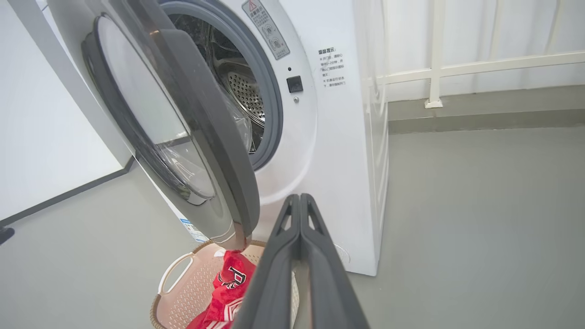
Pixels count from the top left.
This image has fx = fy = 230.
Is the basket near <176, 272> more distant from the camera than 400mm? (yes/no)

Yes.

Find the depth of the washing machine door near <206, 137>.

181mm.

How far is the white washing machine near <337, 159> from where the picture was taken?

337mm.

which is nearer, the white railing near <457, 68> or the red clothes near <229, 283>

The red clothes.

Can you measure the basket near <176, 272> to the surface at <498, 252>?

704mm.

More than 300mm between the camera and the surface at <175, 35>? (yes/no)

No.

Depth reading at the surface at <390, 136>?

936mm.

